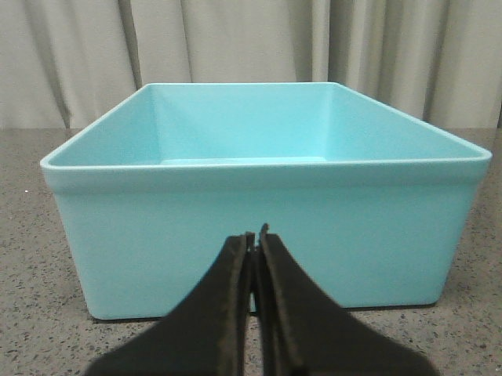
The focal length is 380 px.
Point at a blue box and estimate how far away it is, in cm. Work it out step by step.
Location: (267, 196)
Opposite edges: (57, 205), (478, 185)
Size in pixels = sqrt((478 - 57)^2 + (205 - 185)^2) = 421 px
Actual size ≈ 21.9 cm
Distance from the camera = focal length * actual size / size in pixels = 380 * 21.9 / 421 = 19.8 cm
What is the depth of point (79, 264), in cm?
21.2
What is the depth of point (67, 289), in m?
0.26
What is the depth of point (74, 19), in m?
0.62
